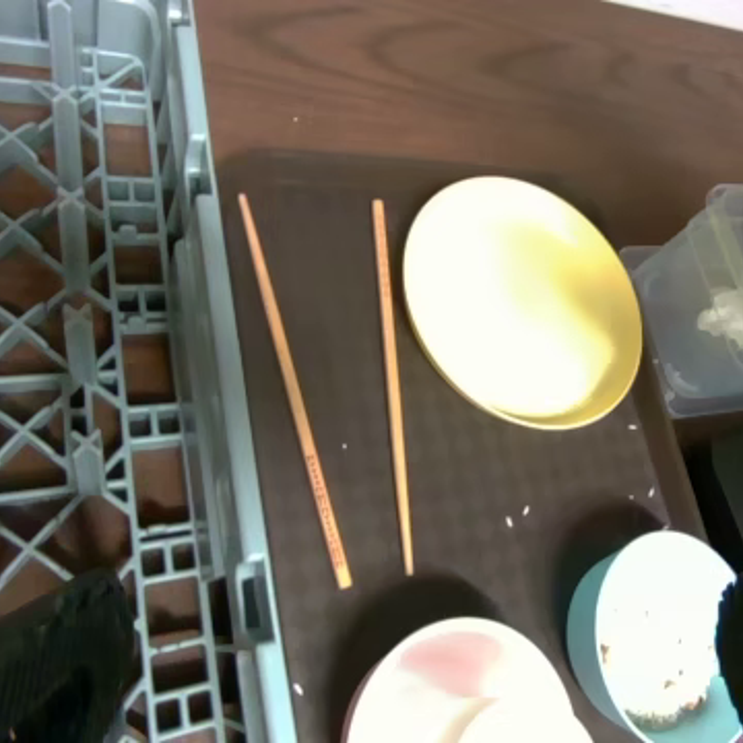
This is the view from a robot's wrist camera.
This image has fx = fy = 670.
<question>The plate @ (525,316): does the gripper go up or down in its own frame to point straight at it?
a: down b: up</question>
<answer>a</answer>
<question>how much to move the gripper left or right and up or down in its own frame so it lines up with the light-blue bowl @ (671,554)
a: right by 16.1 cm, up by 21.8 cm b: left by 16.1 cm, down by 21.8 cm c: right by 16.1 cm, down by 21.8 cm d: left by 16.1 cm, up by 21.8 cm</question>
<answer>c</answer>
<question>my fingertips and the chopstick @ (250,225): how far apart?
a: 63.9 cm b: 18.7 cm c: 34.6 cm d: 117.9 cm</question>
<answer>c</answer>
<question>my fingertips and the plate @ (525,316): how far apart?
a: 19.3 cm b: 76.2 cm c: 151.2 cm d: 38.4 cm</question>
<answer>d</answer>
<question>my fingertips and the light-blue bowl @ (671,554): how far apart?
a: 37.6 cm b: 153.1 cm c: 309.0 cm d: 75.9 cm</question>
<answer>a</answer>
